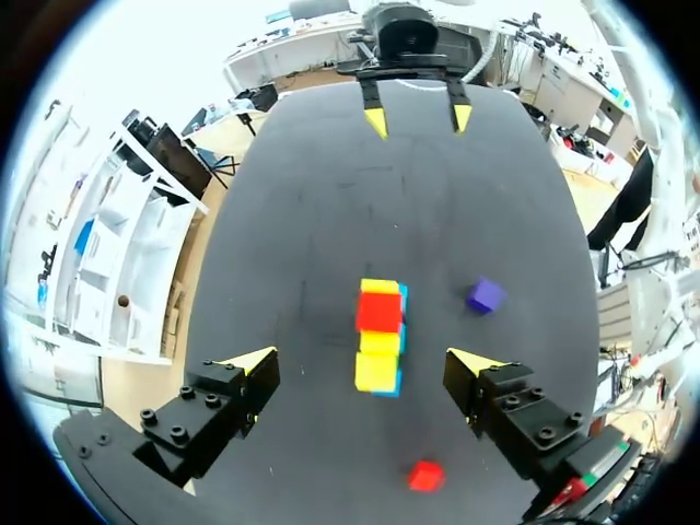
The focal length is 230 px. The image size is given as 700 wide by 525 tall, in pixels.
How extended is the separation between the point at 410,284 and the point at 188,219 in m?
1.639

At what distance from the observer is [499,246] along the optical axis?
0.280m

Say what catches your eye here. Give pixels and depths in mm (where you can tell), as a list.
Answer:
- blue cubes (401, 337)
- yellow cubes (376, 370): 171 mm

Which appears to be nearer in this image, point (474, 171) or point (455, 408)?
point (455, 408)

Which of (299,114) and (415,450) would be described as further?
(299,114)

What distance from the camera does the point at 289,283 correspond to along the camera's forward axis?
1.007 feet

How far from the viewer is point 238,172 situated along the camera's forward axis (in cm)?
41.5

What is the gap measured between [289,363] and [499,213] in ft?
1.199

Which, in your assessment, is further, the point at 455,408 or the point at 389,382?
the point at 455,408

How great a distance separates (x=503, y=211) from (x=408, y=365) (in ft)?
0.860

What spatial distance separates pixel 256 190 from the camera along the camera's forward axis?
0.382 m

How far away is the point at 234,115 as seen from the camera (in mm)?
771

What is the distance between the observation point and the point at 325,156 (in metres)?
0.382

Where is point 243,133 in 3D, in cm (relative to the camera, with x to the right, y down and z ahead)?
(-58.9, -67.1, 90.8)

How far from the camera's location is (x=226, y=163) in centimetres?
117.9

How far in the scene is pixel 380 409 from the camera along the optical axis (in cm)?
23.5

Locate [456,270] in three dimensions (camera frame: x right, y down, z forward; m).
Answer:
(0.124, 0.004, 0.279)

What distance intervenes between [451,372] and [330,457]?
0.242 m
